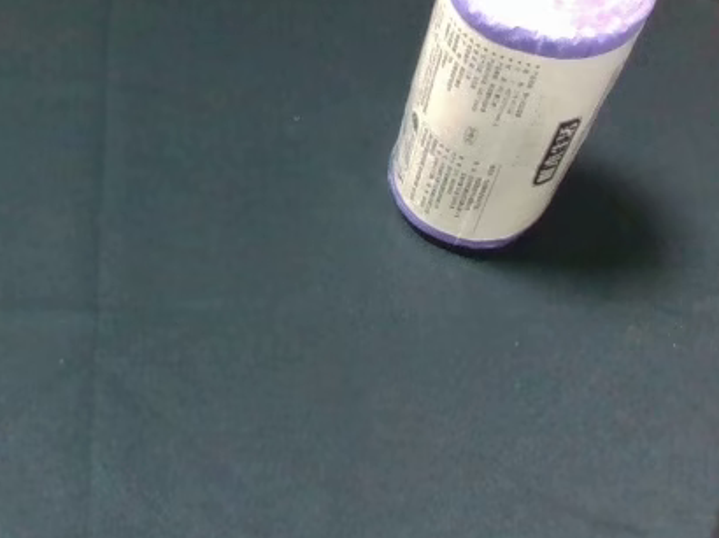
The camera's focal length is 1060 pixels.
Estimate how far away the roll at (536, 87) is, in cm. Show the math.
Actual size ≈ 6.4 cm
Endpoints: (427, 32), (595, 118)
Size in the image = √((595 − 427)² + (118 − 32)²) = 189 px
Depth = focal length × actual size ÷ size in the image = 1060 × 6.4 ÷ 189 = 35.9 cm
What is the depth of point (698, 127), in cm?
45.7
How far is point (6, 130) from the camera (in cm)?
44.2
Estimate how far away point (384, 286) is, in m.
0.409
